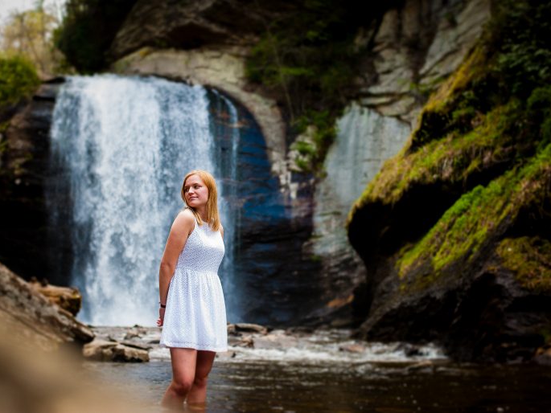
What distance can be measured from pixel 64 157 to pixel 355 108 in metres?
9.75

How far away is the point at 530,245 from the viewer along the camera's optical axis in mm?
8119

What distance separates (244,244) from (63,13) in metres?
15.2

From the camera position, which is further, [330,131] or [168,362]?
[330,131]

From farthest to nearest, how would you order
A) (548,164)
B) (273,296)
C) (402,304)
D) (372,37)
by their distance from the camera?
(372,37) → (273,296) → (402,304) → (548,164)

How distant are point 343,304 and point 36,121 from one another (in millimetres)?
11212

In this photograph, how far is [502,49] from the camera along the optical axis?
11.5 m

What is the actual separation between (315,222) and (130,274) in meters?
6.00

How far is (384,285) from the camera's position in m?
11.6

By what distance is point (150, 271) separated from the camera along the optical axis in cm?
1801

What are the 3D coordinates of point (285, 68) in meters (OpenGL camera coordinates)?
(0.34, 4.91, -22.05)

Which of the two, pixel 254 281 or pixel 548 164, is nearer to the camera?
pixel 548 164

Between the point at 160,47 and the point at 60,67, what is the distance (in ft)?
18.5

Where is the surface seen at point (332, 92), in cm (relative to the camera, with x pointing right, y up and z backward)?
(202, 406, -2195)

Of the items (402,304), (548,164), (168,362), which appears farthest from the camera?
(402,304)

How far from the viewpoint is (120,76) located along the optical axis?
22.5m

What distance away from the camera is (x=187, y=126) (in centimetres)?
2067

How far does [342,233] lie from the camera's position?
63.9 ft

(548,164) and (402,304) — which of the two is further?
(402,304)

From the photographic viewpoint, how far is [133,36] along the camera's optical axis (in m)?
25.0

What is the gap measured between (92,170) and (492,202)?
525 inches

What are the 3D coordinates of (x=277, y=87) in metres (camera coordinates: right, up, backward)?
(0.09, 4.40, -23.00)

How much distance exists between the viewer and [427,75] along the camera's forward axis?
67.4 feet
